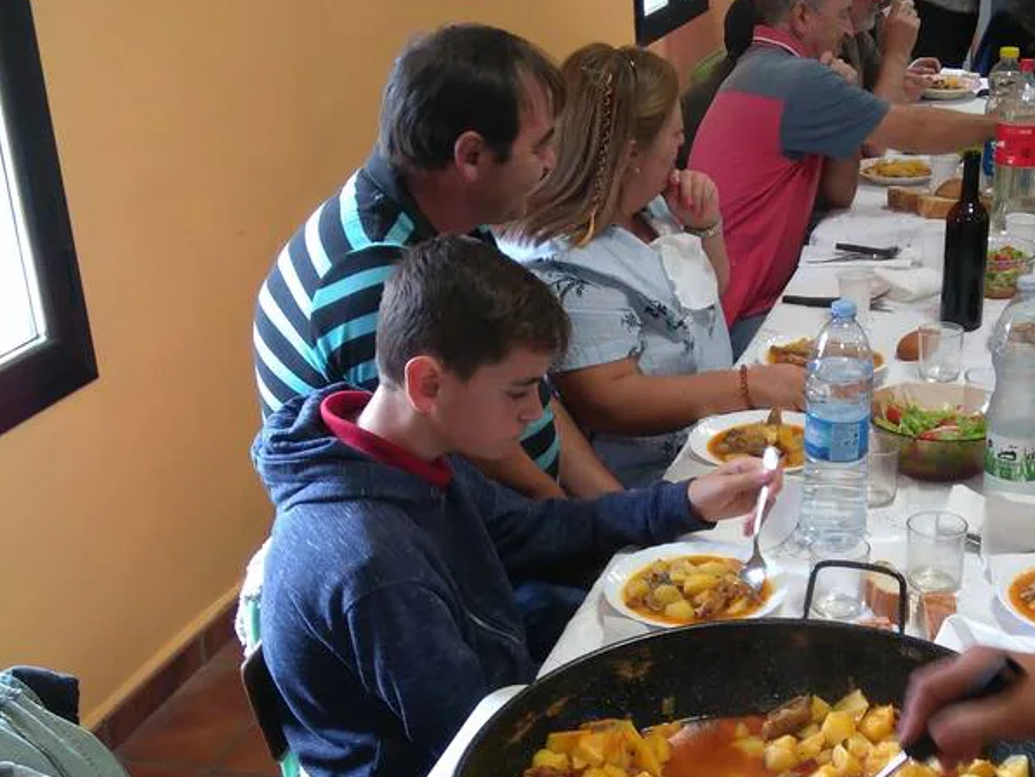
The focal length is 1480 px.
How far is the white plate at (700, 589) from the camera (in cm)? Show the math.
Edges: (605, 594), (775, 584)
True size: about 21.2 cm
Apparent size = sqrt((775 - 605)^2 + (594 - 584)^2) = 170 px
Depth = focal length * true size / apparent size = 1480 * 21.2 / 170 = 184.6 cm
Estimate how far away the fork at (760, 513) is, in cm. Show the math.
Edges: (778, 447), (749, 588)
True size: about 18.5 cm
Apparent size = sqrt((778 - 749)^2 + (588 - 447)^2) = 144 px
Depth = focal length * true size / apparent size = 1480 * 18.5 / 144 = 190.1 cm
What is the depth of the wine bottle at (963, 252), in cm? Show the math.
Edges: (972, 149), (960, 330)
True size: about 33.7 cm
Apparent size = sqrt((972 - 960)^2 + (330 - 149)^2) = 181 px
Depth = focal length * true size / apparent size = 1480 * 33.7 / 181 = 275.6 cm
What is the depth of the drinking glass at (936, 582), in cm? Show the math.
Edges: (936, 510), (933, 640)
True size: about 16.0 cm
Apparent size = sqrt((936 - 933)^2 + (640 - 510)^2) = 130 px
Depth = focal length * true size / apparent size = 1480 * 16.0 / 130 = 182.2 cm
